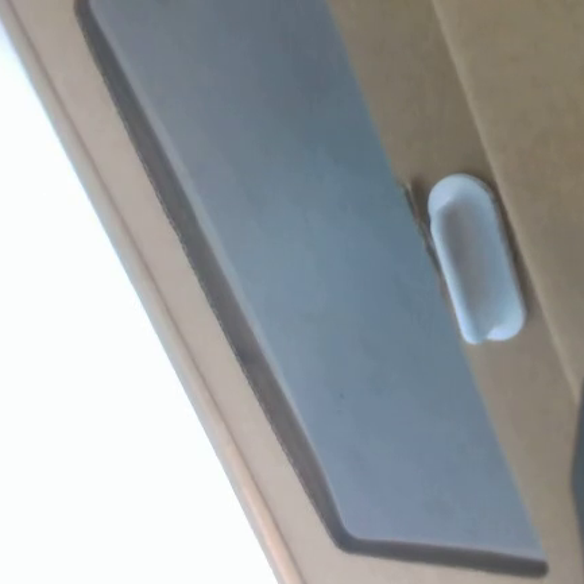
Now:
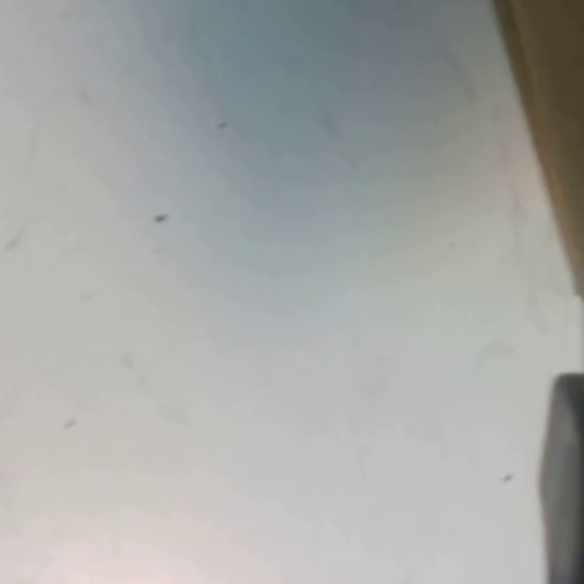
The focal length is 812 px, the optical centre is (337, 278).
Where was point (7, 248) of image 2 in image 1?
out of view
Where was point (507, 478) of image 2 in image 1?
out of view
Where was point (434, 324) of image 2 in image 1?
out of view
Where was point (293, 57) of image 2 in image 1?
out of view
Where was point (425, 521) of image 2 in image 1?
out of view
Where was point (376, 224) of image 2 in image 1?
out of view
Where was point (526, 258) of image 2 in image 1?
out of view
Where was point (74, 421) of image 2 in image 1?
out of view
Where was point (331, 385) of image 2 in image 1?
out of view
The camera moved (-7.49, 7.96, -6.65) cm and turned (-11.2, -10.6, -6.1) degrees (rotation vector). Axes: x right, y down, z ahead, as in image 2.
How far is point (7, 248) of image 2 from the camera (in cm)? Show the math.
Match in image 1: out of view, so can't triangulate
Depth ≈ 22.5 cm
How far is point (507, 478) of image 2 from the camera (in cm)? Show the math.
Match in image 1: out of view, so can't triangulate
Depth ≈ 36.0 cm
